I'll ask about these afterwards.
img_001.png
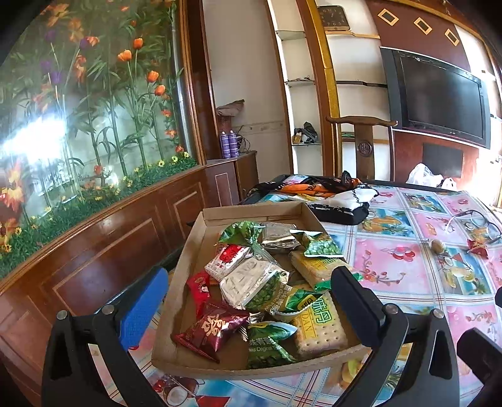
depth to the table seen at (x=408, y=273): 20 centimetres.
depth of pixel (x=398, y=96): 91 centimetres.
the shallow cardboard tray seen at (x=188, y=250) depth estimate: 28 centimetres.
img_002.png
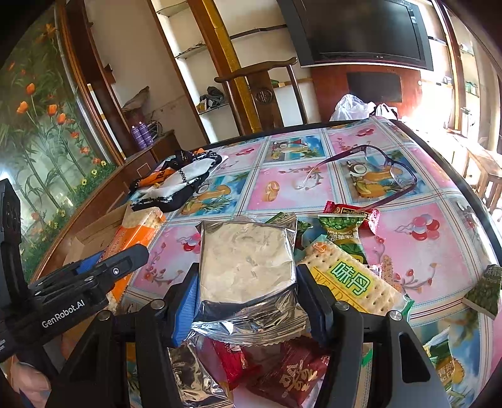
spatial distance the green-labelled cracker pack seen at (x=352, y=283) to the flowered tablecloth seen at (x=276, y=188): 21 centimetres.
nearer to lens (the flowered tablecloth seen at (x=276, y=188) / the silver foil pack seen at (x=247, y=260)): The silver foil pack.
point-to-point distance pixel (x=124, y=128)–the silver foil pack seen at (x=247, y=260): 170 centimetres.
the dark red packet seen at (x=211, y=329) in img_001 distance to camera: 15 centimetres.
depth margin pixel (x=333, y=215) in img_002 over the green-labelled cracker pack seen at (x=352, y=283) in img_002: 8 centimetres.
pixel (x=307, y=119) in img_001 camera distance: 140 centimetres.
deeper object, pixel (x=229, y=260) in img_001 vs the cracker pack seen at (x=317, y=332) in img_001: Pixel (x=229, y=260) in img_001.
